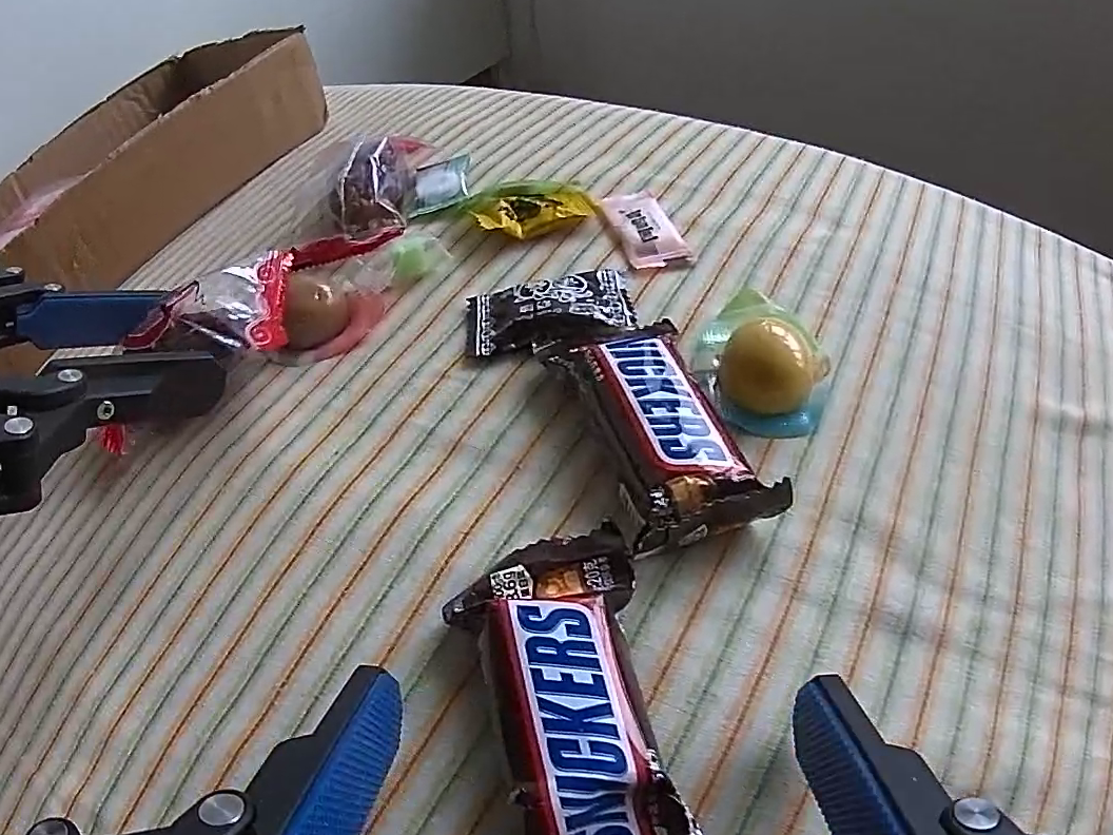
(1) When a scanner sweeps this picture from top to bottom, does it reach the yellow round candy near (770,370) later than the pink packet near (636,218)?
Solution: Yes
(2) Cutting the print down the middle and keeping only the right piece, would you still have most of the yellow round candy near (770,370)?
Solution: Yes
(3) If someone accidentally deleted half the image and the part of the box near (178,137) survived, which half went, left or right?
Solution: Right
